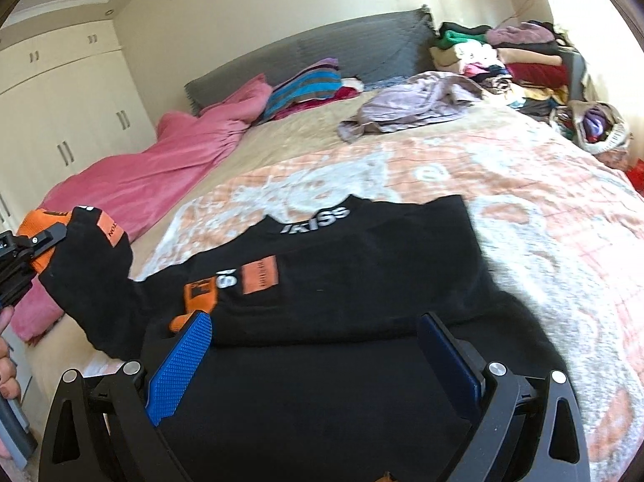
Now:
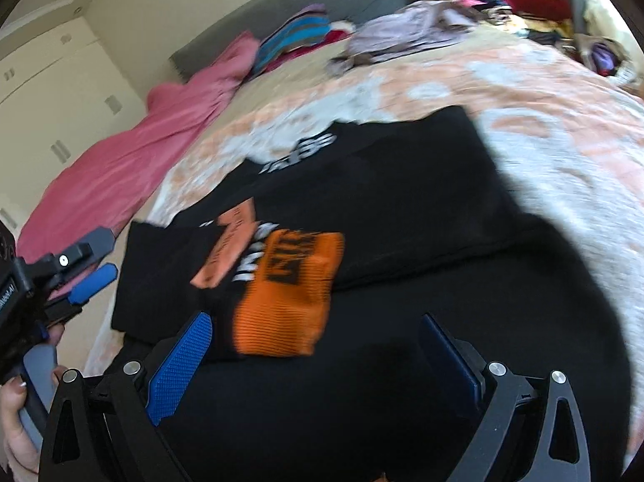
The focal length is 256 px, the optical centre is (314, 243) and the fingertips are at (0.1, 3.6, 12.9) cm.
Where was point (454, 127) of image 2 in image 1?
[452, 215]
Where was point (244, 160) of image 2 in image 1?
[265, 217]
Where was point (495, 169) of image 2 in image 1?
[479, 255]
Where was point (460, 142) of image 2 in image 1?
[455, 229]
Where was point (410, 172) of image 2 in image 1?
[413, 252]
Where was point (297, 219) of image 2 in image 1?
[317, 281]
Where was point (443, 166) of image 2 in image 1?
[439, 249]
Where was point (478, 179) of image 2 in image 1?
[465, 261]
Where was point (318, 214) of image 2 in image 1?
[334, 279]
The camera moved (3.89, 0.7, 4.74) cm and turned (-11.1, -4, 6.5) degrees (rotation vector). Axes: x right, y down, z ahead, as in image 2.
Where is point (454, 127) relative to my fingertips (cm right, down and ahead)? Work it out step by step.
Same point in image 1: (452, 215)
Lens distortion: too large to triangulate
Depth ≈ 18.4 cm
Right of the camera ≈ 12.3 cm
Down from the camera ≈ -10.2 cm
From the fingertips = (right, down, depth) - fingertips = (12.3, -10.2, 18.4) - (0.1, 3.6, 12.9) = (12.2, -13.8, 5.5) cm
If I closed now, would that point be between the fingertips? no
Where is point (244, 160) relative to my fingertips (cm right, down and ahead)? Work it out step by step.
Same point in image 1: (265, 217)
Lens distortion: too large to triangulate
Depth ≈ 32.5 cm
Right of the camera ≈ -9.5 cm
Down from the camera ≈ -11.2 cm
From the fingertips = (right, down, depth) - fingertips = (-9.5, -11.2, 32.5) - (0.1, 3.6, 12.9) = (-9.6, -14.8, 19.6) cm
If I closed now, would that point be between the fingertips? no
